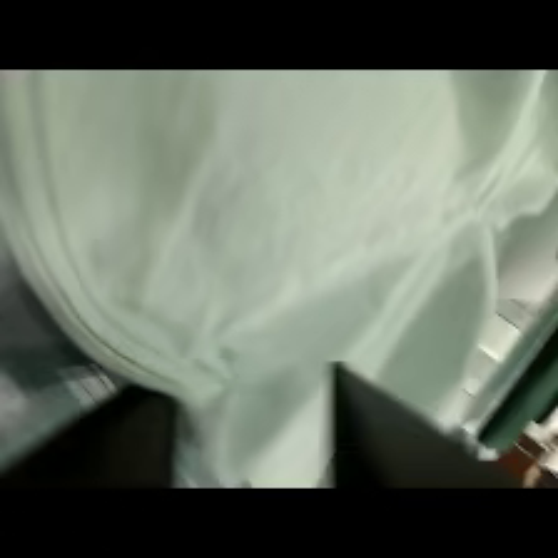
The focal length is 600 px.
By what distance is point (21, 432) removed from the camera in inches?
5.91

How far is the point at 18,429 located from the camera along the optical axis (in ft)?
0.49
